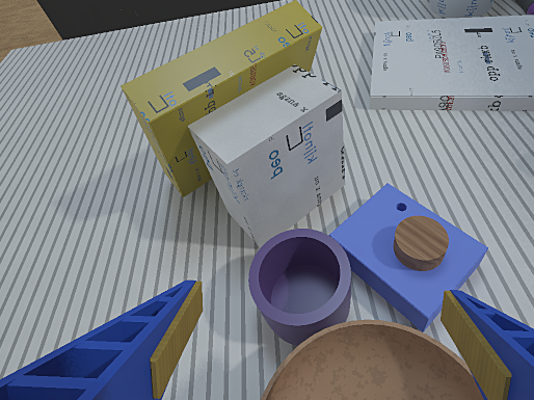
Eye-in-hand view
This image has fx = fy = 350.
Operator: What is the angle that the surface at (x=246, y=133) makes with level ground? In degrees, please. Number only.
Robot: 0
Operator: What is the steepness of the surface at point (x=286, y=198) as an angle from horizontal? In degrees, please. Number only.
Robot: 90
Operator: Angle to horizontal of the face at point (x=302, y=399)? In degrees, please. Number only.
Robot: 42
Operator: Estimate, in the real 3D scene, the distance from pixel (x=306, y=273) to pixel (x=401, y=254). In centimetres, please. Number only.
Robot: 5
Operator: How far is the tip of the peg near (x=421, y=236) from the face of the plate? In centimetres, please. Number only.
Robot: 1
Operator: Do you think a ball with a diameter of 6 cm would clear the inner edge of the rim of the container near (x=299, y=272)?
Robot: no
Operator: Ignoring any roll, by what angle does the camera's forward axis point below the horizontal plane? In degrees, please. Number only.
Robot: 51
